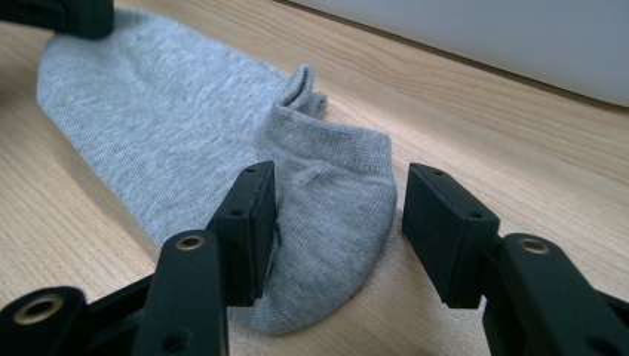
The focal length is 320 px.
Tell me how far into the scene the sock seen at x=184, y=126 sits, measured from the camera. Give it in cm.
Estimated at 12.1 cm.
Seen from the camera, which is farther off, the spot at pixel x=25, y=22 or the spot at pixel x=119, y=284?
The spot at pixel x=25, y=22 is more distant.
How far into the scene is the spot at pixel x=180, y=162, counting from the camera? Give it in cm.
I'd say 10.9 cm.
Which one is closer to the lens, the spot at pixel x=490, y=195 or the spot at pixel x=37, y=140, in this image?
The spot at pixel x=490, y=195, by the look of it.
